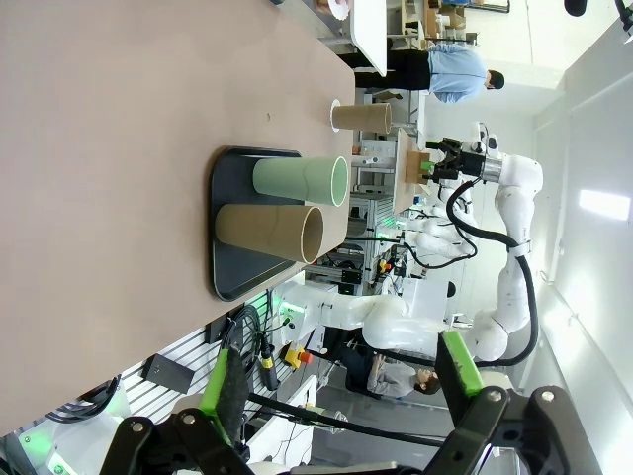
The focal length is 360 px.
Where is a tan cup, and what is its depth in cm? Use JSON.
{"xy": [287, 232], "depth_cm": 49.8}
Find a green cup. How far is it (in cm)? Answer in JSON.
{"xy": [317, 180], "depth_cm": 58.1}
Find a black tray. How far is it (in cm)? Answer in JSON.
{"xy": [238, 269], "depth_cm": 64.0}
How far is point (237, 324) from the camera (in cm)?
89.9
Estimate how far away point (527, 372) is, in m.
3.954
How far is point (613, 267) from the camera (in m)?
2.479
